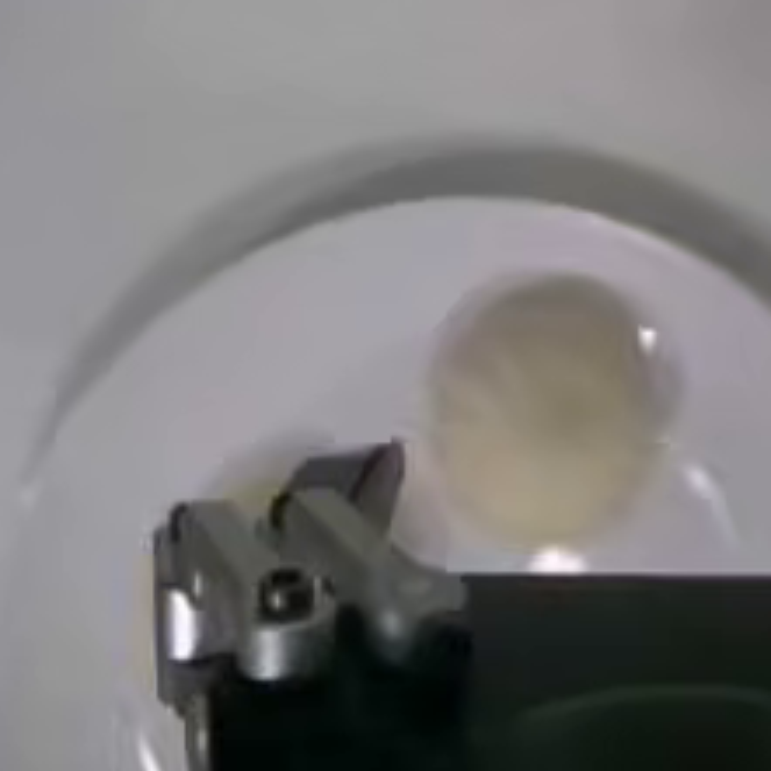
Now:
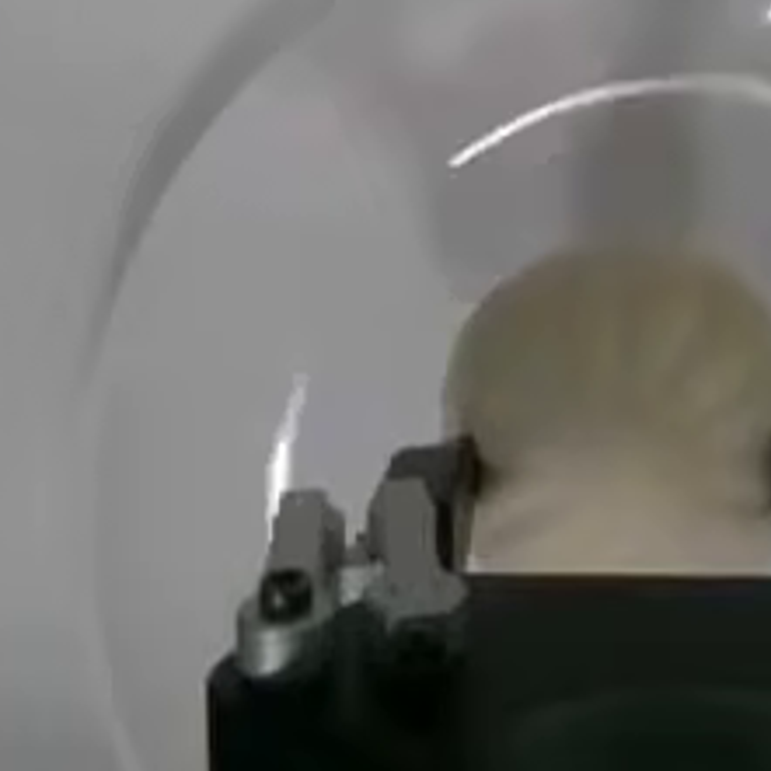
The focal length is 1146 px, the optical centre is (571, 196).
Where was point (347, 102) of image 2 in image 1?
[300, 299]
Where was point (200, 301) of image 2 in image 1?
[154, 460]
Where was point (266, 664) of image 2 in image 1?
on the gripper
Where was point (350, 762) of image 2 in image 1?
on the gripper
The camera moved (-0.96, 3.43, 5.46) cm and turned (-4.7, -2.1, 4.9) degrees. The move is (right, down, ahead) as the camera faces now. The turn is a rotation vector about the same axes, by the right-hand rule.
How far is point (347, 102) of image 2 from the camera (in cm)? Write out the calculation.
Same point in image 1: (300, 299)
Lens distortion: small
Corrected for the turn = (300, 299) rotated by (4.7, 2.1, -4.9) degrees = (351, 225)
Disparity in y = 225 − 102 = 123 px
Pixels from centre = 225 − 196 = 29 px
Depth = (focal length × move down − pixels from centre × move ahead) ÷ disparity = (1146 × 3.43 − 29 × 5.46) ÷ 123 = (3930.78 − 158.34) ÷ 123 = 3772.44 ÷ 123 = 30.7 cm
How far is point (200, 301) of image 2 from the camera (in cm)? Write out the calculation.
Same point in image 1: (154, 460)
Lens distortion: small
Corrected for the turn = (154, 460) rotated by (4.7, 2.1, -4.9) degrees = (227, 392)
Disparity in y = 392 − 301 = 91 px
Pixels from centre = 392 − 196 = 196 px
Depth = (focal length × move down − pixels from centre × move ahead) ÷ disparity = (1146 × 3.43 − 196 × 5.46) ÷ 91 = (3930.78 − 1070.16) ÷ 91 = 2860.62 ÷ 91 = 31.4 cm
